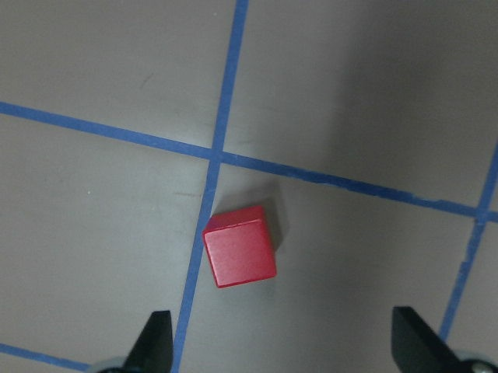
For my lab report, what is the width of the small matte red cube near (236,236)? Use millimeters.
50 millimeters wide.
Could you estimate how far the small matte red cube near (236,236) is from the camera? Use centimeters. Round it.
28 centimeters.
